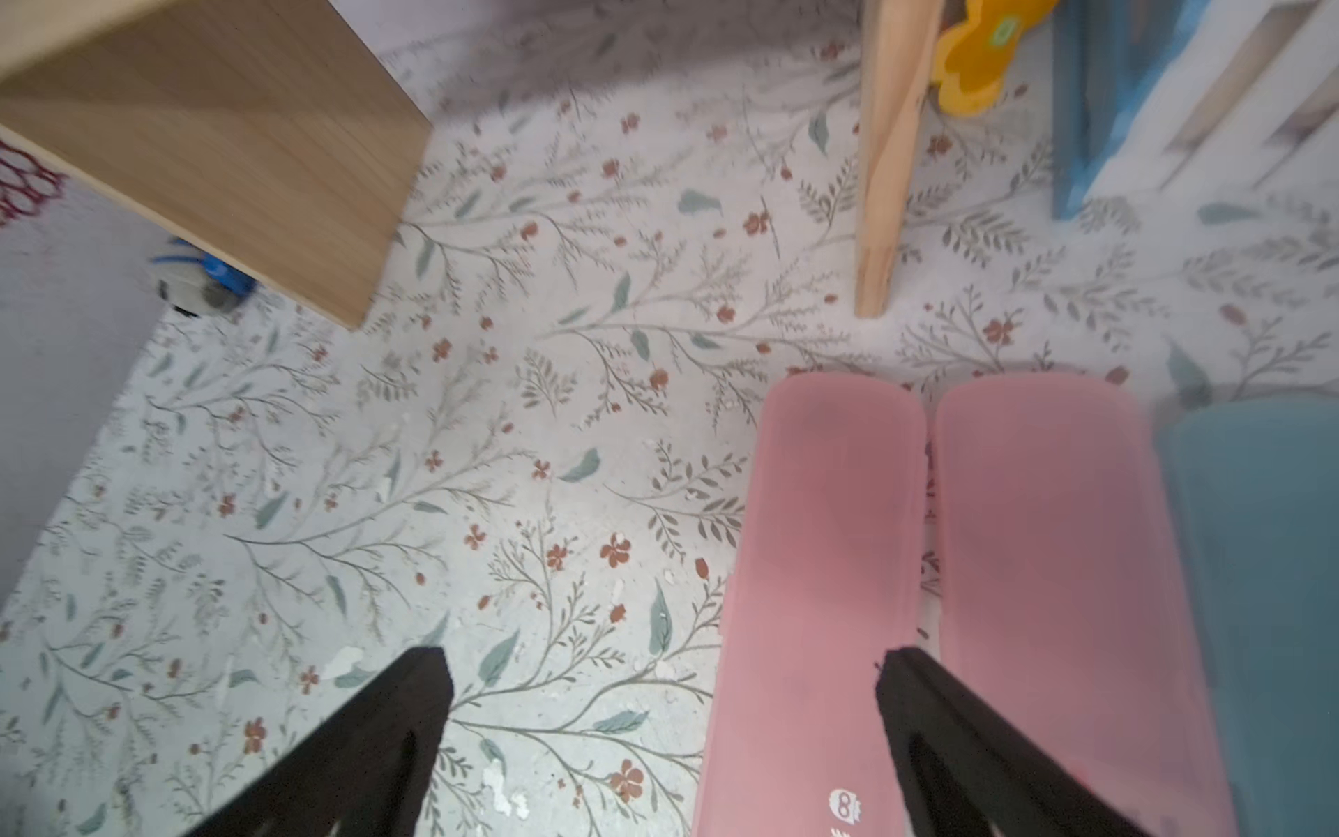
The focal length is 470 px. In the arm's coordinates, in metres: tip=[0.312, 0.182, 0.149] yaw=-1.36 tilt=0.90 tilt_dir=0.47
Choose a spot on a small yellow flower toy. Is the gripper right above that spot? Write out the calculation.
Small yellow flower toy: pixel (973, 50)
Spot straight below the gripper: (759, 646)
Error right in the image ≈ 0.137 m
Error up in the image ≈ 0.267 m
Image right, in the arm's axes = (cos(yaw), sin(yaw)) = (cos(-1.36), sin(-1.36)) = (0.209, -0.978)
Image up, in the arm's axes = (-sin(yaw), cos(yaw)) = (0.978, 0.209)
Move = error right × image right + error up × image up = 0.137 × (0.209, -0.978) + 0.267 × (0.978, 0.209) = (0.290, -0.078) m
Target = tip + move = (0.312, 0.182) + (0.290, -0.078) = (0.602, 0.104) m
Length of the move = √(0.290² + (-0.078)²) = 0.300 m
Lined up (within 0.02 m)? 0.300 ≥ 0.02, so no
